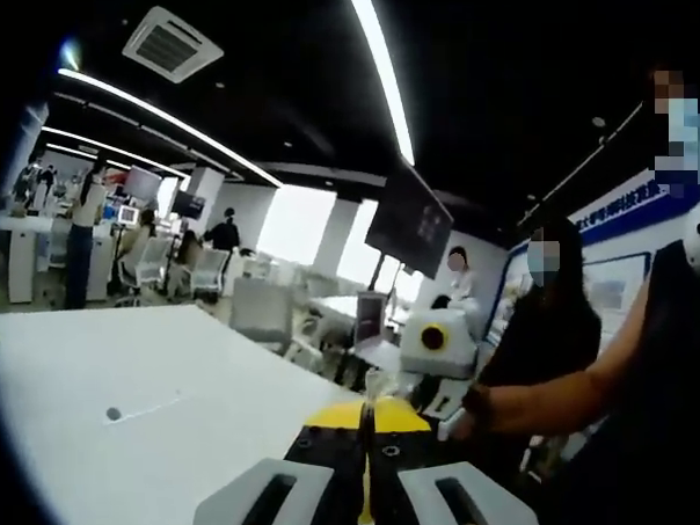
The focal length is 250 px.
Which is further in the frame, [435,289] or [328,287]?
[435,289]

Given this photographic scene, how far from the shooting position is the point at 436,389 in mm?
214

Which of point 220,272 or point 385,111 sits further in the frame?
point 220,272

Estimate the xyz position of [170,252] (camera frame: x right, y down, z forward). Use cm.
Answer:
(-261.5, -22.6, 288.7)

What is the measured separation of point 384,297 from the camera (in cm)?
118.5

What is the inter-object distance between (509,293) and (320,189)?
4413mm

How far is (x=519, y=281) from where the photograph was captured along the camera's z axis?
115.25 inches

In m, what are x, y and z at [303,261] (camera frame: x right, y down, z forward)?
(-1.022, -0.032, 5.301)

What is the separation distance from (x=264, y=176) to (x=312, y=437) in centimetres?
568.0

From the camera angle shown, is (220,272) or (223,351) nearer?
(223,351)

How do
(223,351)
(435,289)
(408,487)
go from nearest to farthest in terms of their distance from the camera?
1. (408,487)
2. (223,351)
3. (435,289)

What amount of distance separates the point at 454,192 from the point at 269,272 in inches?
141.41

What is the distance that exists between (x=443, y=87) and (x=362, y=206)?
3.64m

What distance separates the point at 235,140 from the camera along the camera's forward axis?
394.5 centimetres

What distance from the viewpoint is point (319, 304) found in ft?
7.70

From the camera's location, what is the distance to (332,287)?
407.8 cm

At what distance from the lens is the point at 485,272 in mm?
4183

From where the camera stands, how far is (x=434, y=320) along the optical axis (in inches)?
8.20

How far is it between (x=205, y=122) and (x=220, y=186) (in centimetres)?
282.0

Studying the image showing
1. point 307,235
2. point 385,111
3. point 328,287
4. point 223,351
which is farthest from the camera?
point 307,235

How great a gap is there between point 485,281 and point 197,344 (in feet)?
15.12

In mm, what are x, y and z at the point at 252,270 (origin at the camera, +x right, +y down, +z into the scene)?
(-1815, 120, 4305)

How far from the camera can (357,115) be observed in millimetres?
2671
